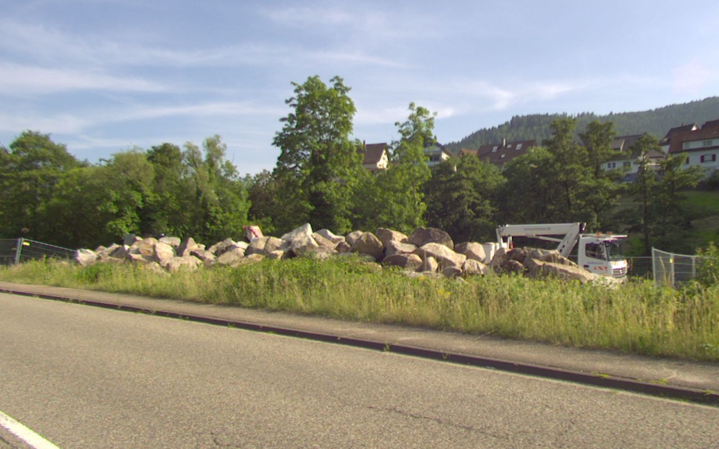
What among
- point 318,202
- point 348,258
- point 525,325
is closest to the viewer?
point 525,325

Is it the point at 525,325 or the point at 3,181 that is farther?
the point at 3,181

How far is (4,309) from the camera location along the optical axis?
1595cm

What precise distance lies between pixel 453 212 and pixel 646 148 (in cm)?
2660

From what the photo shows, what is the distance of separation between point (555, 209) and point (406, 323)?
62.7m

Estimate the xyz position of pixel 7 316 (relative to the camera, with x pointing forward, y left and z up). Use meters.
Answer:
(14.36, 8.10, -2.08)

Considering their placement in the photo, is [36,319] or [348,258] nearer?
[36,319]

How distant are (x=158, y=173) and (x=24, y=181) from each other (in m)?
12.5

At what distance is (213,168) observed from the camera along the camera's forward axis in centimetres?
5284

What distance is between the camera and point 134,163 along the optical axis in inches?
1932

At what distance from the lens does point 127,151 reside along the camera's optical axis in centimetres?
4996

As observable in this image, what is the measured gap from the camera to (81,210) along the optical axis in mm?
55672

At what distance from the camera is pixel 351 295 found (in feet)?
37.6

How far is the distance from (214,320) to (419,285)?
4015 millimetres

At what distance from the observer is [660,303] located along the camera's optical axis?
7.91 metres

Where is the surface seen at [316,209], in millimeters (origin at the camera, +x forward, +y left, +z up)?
(43603, 3091, 1086)

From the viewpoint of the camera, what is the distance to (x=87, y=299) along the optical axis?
1747 centimetres

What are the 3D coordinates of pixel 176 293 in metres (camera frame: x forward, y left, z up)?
(15.32, 4.61, -1.72)

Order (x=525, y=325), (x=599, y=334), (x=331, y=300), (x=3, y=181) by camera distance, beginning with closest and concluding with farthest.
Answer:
(x=599, y=334) → (x=525, y=325) → (x=331, y=300) → (x=3, y=181)

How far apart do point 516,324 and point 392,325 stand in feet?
7.14

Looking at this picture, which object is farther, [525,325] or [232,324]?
[232,324]

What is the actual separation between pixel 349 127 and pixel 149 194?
2033 centimetres

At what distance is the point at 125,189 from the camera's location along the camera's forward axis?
173 feet
